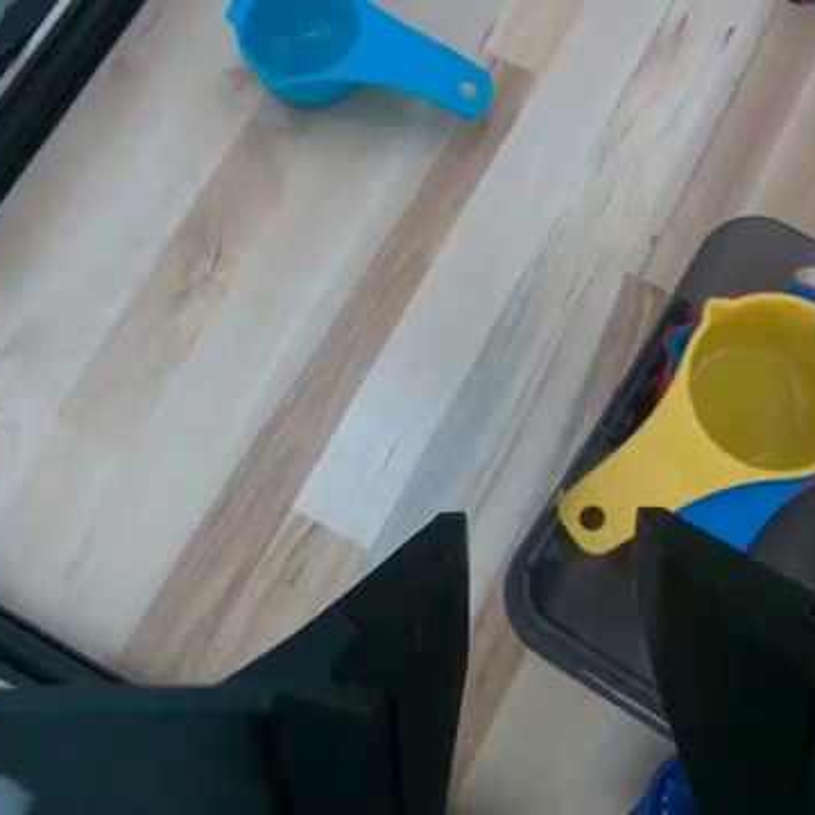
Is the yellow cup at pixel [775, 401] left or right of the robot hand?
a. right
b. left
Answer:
a.
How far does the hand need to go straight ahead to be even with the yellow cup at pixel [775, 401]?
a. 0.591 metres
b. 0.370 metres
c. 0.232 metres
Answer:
c.
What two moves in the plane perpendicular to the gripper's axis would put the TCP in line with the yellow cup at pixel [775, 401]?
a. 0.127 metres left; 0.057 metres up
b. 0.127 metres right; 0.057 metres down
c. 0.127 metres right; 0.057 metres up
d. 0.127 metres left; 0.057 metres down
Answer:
b.
